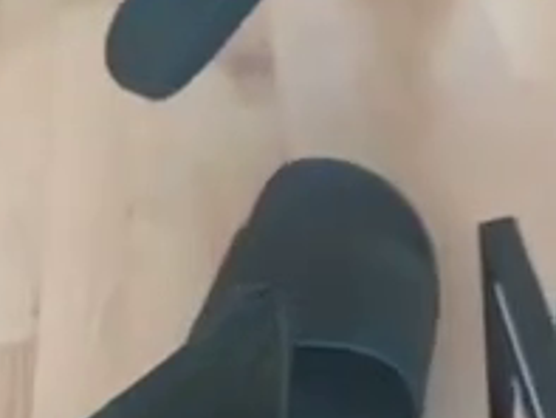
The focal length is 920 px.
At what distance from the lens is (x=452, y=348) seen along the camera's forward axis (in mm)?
444

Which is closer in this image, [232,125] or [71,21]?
[232,125]

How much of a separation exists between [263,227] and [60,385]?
0.130m

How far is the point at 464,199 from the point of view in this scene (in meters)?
0.497

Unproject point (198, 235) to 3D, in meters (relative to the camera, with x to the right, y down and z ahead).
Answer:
(-0.042, 0.015, 0.510)

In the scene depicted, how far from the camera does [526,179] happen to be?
1.636 ft

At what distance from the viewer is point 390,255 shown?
43.1 cm

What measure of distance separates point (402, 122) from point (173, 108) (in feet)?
0.467

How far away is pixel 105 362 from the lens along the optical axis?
1.545ft

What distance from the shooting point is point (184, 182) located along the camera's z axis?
534 millimetres

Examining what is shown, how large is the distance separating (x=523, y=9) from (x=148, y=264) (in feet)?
0.942

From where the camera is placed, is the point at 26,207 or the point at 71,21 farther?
the point at 71,21

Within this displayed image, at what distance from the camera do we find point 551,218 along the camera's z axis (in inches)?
18.93

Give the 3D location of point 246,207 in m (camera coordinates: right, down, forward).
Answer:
(-0.016, -0.001, 0.516)

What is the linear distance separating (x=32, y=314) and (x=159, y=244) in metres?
0.076

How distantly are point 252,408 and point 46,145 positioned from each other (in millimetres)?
507

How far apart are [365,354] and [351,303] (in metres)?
0.024

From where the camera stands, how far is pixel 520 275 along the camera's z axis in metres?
0.261

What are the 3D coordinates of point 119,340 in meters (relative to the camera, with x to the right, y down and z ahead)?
(-0.080, 0.067, 0.478)

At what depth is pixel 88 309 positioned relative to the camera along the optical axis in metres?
0.492
